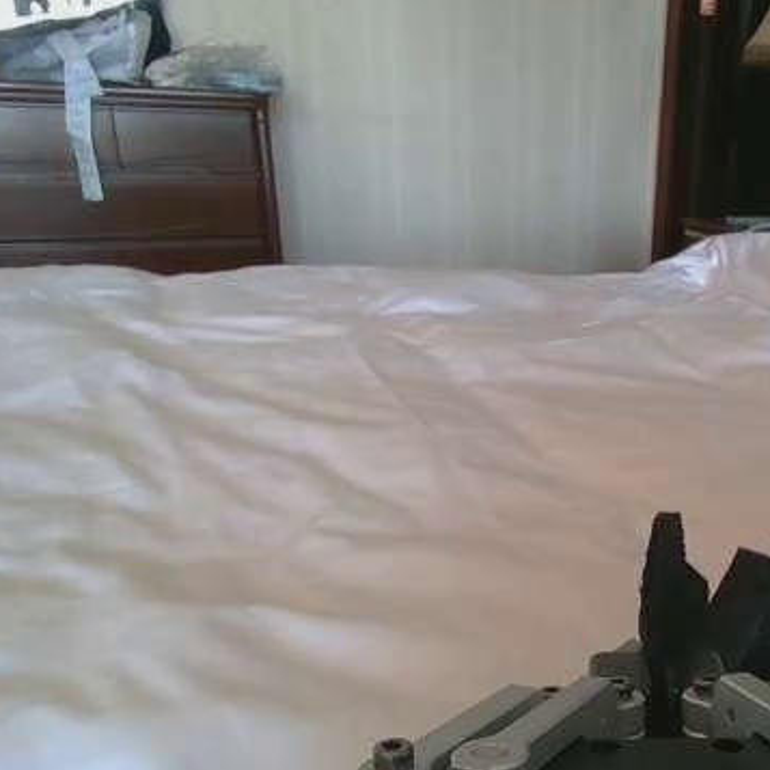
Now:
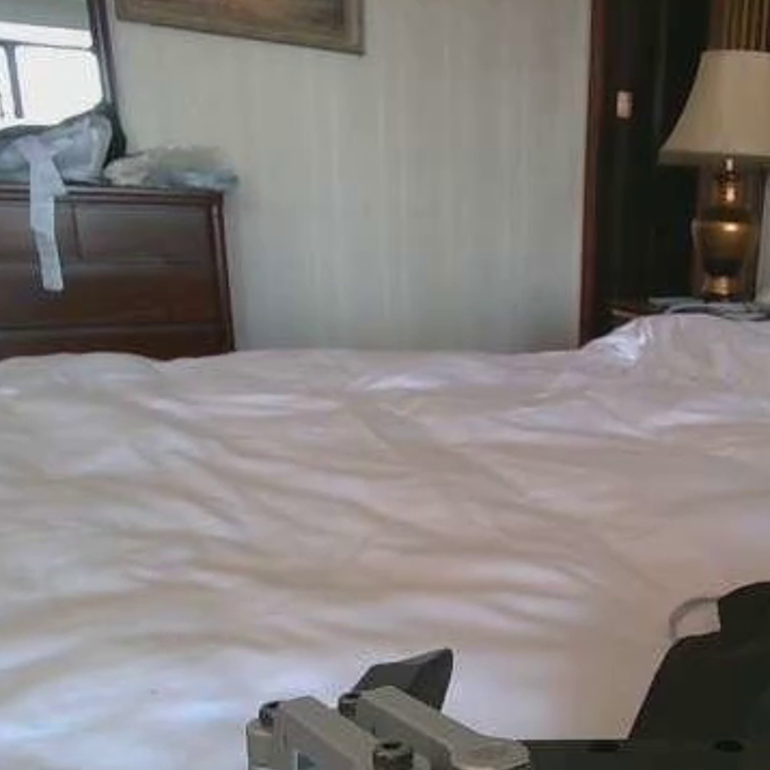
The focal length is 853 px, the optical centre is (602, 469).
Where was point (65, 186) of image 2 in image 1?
[102, 87]
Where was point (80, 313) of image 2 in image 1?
[121, 226]
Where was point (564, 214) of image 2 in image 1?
[638, 125]
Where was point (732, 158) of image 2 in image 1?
out of view
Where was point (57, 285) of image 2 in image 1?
[96, 195]
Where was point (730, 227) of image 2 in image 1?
out of view
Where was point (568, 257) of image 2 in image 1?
[641, 173]
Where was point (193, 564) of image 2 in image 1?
[68, 549]
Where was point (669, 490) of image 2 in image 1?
[731, 456]
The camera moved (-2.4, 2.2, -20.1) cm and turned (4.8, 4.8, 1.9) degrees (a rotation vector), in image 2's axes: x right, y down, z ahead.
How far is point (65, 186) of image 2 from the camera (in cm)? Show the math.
Match in image 1: (102, 87)
Lens distortion: small
Corrected for the turn = (102, 87) rotated by (-4.8, -4.8, -1.9) degrees = (8, 170)
Disparity in x = 8 - 65 = -57 px
Pixels from centre = 8 - 602 = -594 px
Depth = (focal length * move right - pixels from centre * move ahead) / disparity = (853 * (-2.4) - (-594) * (-20.1)) / (-57) = (-2047.2 - 11939.4) / (-57) = -13986.6 / (-57) = 245.4 cm
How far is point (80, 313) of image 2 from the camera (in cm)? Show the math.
Match in image 1: (121, 226)
Lens distortion: small
Corrected for the turn = (121, 226) rotated by (-4.8, -4.8, -1.9) degrees = (26, 309)
Disparity in x = 26 - 80 = -54 px
Pixels from centre = 26 - 602 = -576 px
Depth = (focal length * move right - pixels from centre * move ahead) / disparity = (853 * (-2.4) - (-576) * (-20.1)) / (-54) = (-2047.2 - 11577.6) / (-54) = -13624.8 / (-54) = 252.3 cm
